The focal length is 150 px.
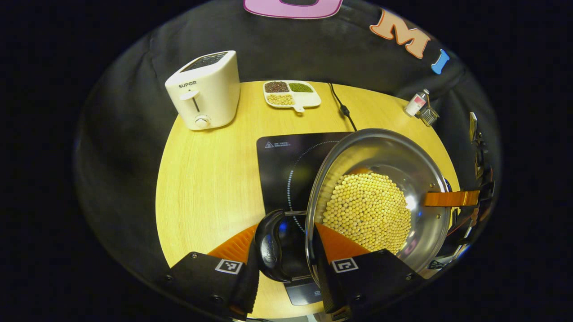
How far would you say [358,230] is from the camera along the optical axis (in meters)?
0.15

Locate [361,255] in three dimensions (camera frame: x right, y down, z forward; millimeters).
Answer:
(46, 65, 60)

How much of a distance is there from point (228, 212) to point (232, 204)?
0.02m

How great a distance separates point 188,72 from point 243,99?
20.1 centimetres

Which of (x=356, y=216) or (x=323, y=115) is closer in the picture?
(x=356, y=216)

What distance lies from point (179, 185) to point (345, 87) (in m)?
0.61

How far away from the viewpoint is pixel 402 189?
7.33 inches

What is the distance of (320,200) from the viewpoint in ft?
0.52

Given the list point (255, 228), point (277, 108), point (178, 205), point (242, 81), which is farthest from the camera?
point (242, 81)

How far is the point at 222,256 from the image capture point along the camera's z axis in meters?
0.07

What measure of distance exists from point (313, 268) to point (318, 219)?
78 millimetres

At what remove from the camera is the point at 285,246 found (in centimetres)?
15.4

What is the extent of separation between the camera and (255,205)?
8.55 inches

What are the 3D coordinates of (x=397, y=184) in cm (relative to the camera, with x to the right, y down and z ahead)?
(19.3, 4.6, 19.0)

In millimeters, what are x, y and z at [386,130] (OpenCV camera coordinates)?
(136, -48, 157)

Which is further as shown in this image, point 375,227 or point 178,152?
point 178,152

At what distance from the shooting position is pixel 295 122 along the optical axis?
1.036ft

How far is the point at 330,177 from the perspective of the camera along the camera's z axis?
16.9 cm

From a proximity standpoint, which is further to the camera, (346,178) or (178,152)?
(178,152)

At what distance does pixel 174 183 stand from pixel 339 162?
0.938ft

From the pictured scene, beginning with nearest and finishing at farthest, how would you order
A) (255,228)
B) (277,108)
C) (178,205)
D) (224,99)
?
1. (255,228)
2. (178,205)
3. (224,99)
4. (277,108)

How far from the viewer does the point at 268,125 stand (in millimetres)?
304

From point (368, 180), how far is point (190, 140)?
1.155 ft
